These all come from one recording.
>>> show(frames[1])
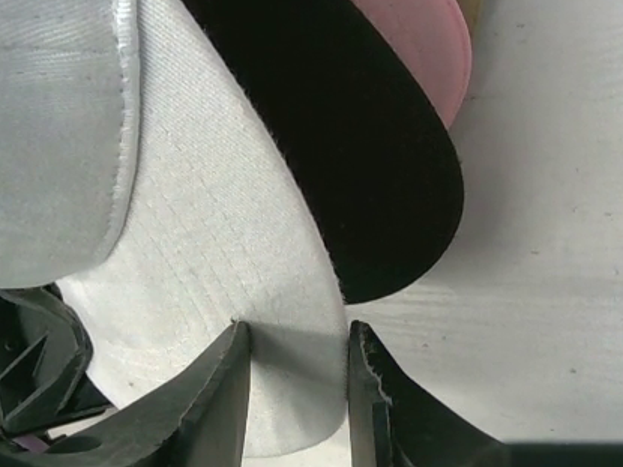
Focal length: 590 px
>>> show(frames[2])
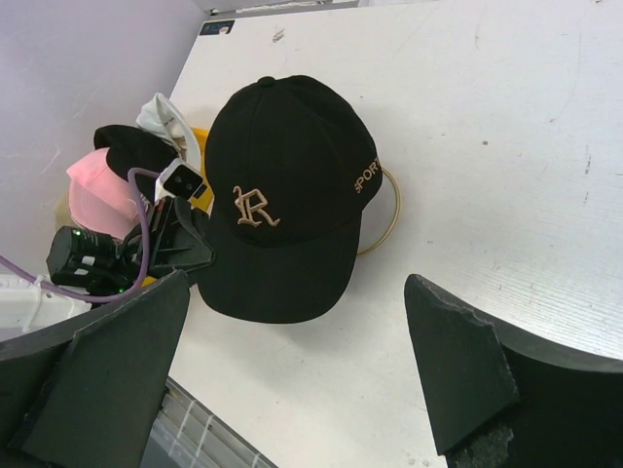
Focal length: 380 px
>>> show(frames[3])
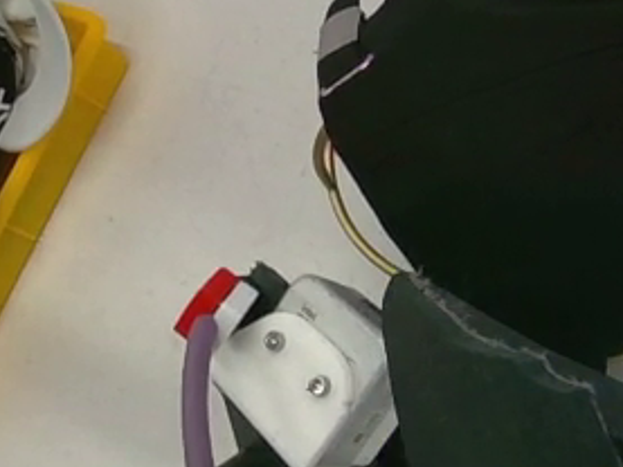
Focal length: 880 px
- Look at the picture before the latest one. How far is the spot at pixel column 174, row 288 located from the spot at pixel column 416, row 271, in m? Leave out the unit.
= 0.383
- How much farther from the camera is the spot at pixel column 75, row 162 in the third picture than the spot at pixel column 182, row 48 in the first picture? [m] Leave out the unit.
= 0.602
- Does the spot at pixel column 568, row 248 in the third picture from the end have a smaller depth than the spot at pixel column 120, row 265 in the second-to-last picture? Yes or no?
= yes
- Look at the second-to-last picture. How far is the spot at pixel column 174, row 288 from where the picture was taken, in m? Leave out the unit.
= 0.136
